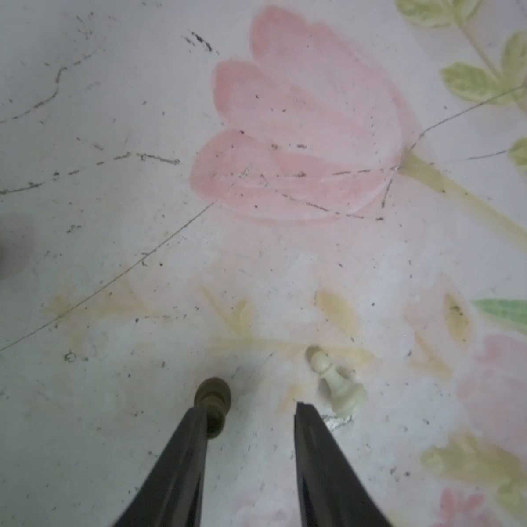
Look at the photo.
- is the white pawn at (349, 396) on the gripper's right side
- Yes.
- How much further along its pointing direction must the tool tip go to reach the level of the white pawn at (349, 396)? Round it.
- 3 cm.
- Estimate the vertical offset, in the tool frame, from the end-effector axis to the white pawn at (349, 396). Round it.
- Down by 2 cm.
